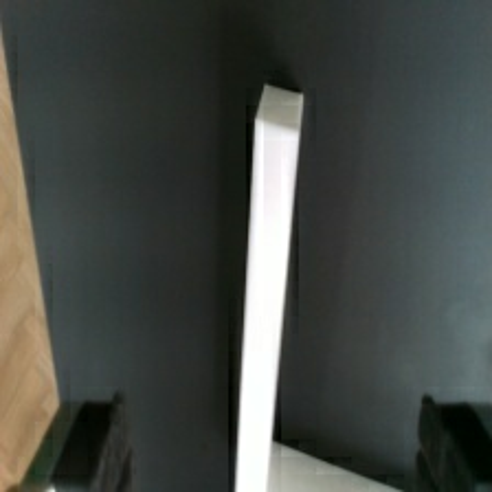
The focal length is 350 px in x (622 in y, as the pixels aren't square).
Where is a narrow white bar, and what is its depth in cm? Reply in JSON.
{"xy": [277, 126], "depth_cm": 15.8}
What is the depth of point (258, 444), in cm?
21.9
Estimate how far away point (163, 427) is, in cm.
28.1
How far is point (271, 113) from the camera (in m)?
0.164
